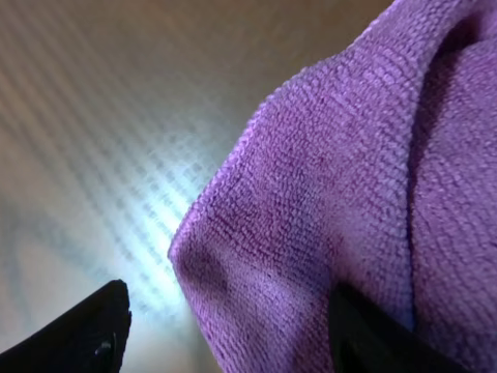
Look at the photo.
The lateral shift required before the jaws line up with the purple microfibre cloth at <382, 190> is 1.7 in right.
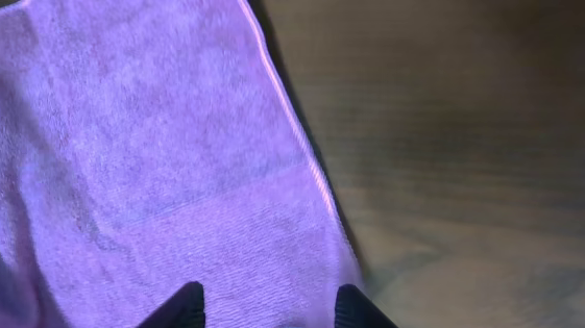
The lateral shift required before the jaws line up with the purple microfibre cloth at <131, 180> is 3.5 in left.
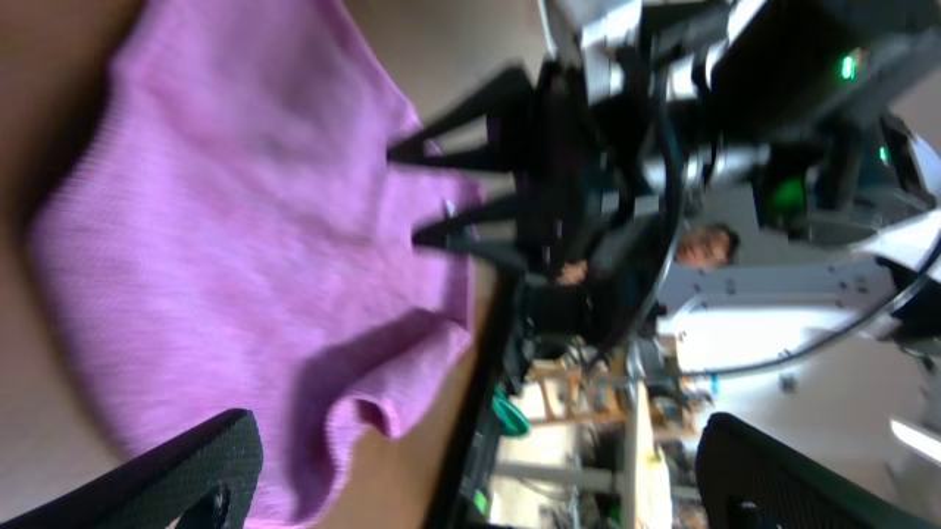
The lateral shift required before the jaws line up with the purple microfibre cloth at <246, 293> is 4.4 in left.
